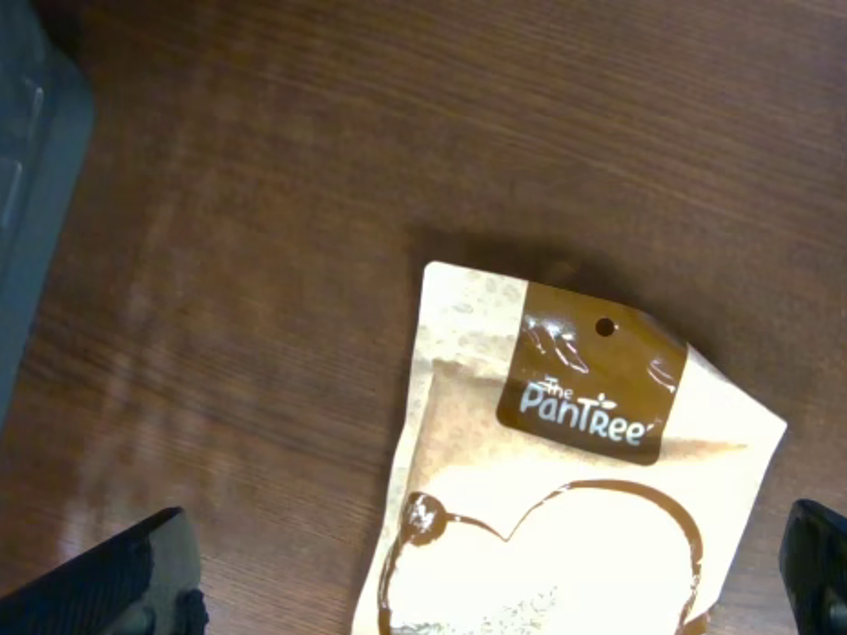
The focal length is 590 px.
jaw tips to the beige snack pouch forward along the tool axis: 13.0 cm
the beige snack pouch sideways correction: right 4.0 cm
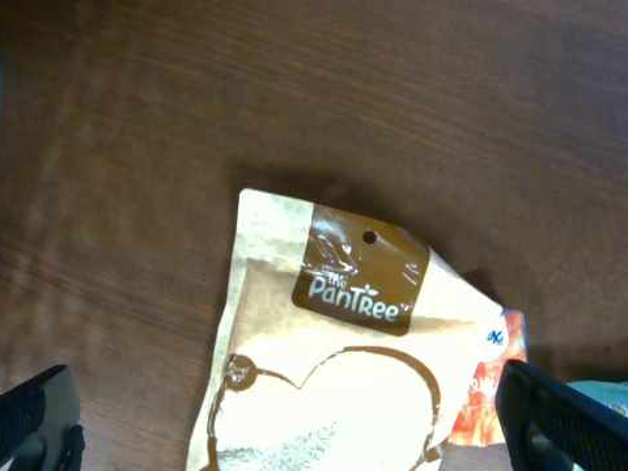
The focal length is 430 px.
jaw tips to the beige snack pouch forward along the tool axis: 12.7 cm
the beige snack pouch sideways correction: right 3.8 cm
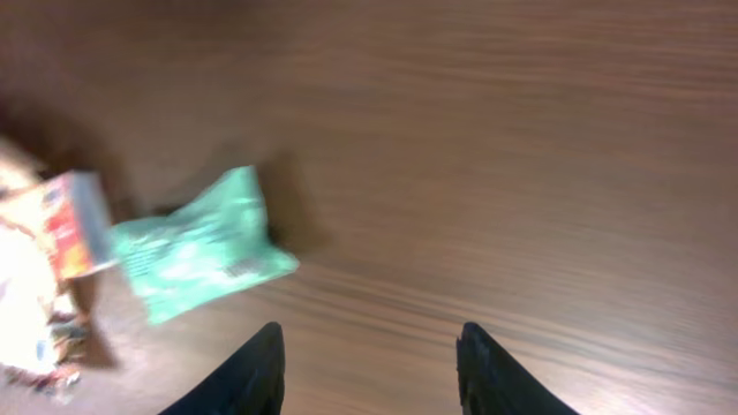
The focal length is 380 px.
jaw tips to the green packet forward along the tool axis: 13.1 cm
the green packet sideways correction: left 10.7 cm
